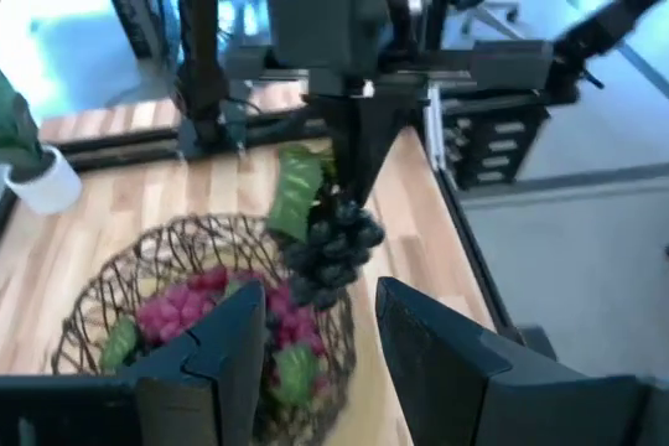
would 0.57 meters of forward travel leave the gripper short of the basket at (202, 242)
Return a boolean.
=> false
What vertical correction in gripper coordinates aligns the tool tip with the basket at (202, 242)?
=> down 0.141 meters
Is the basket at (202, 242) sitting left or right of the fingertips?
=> left
